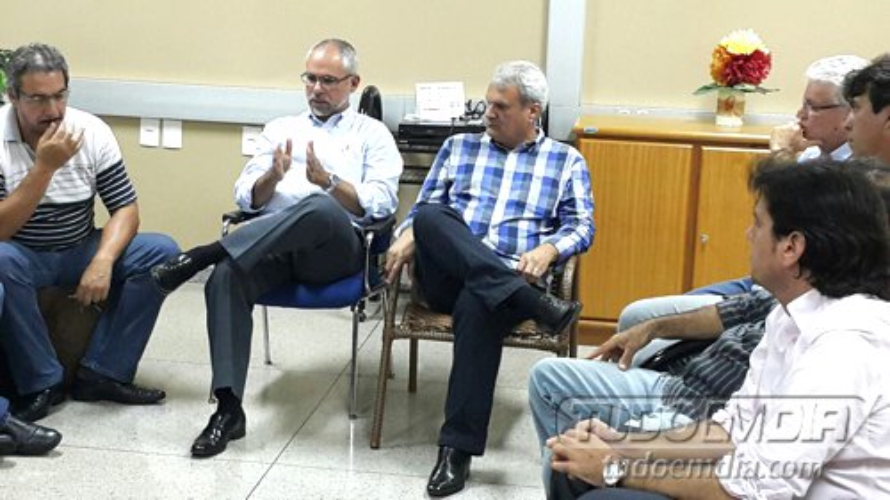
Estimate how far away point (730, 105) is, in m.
4.488
